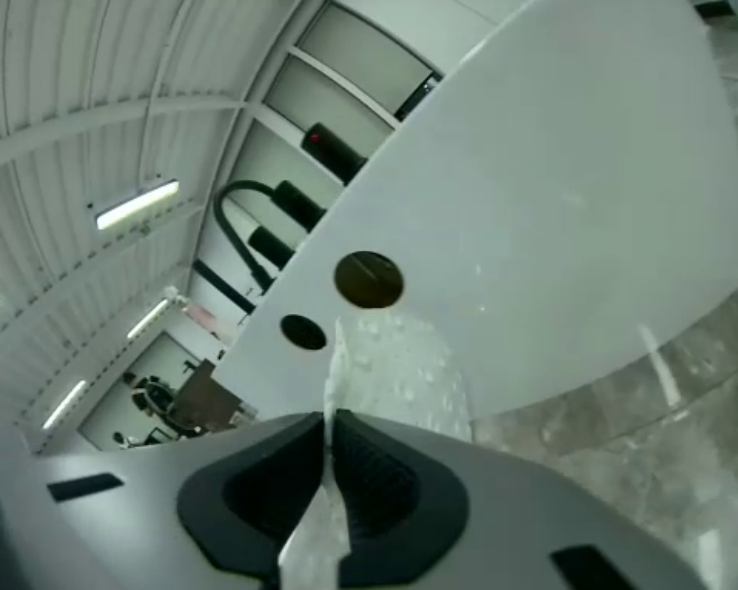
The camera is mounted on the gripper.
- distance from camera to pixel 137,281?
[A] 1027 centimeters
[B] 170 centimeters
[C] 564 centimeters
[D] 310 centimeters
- [D] 310 centimeters
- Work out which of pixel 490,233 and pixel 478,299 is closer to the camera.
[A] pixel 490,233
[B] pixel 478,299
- [A] pixel 490,233
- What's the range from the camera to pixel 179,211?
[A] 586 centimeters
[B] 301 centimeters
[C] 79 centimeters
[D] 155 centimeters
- [B] 301 centimeters
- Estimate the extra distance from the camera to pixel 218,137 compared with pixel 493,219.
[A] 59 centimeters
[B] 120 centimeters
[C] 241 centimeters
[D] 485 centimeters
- [C] 241 centimeters
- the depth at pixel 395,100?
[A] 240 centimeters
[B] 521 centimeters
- [A] 240 centimeters
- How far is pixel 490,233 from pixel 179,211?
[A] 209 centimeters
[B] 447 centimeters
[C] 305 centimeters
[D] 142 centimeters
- [B] 447 centimeters
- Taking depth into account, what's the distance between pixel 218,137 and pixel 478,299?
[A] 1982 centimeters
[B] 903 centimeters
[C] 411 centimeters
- [C] 411 centimeters
